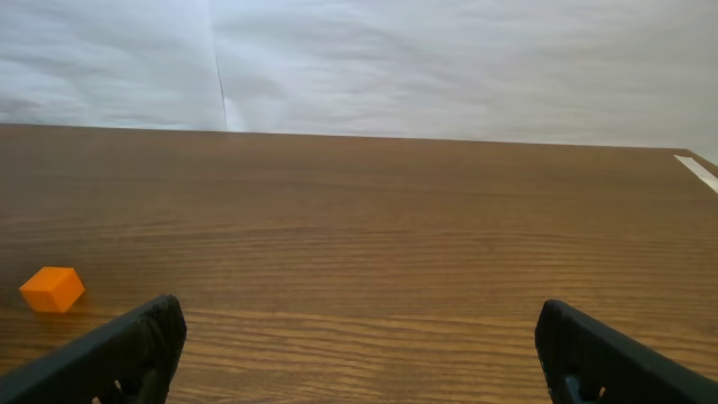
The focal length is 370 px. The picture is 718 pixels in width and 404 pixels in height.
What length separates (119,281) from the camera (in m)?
0.336

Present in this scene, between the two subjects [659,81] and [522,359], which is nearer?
[522,359]

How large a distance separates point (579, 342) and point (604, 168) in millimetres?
588

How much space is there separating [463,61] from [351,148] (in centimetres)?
21.8

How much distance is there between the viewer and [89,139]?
59.1 centimetres

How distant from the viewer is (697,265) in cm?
37.9

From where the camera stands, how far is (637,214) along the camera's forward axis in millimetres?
457

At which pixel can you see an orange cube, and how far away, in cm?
[51,288], 29.3 cm

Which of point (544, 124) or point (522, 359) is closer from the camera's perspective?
point (522, 359)

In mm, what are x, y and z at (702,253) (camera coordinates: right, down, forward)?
(377, 51, 398)

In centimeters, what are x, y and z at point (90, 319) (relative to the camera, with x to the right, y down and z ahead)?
(-21.8, 9.3, 29.8)

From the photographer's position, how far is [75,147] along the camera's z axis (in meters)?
0.566

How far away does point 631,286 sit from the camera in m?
0.350

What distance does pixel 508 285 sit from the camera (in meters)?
0.346

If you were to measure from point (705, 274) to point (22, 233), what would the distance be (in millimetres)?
709

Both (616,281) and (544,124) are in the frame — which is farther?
(544,124)

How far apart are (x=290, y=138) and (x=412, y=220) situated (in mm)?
291

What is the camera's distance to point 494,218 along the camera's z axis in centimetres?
44.0
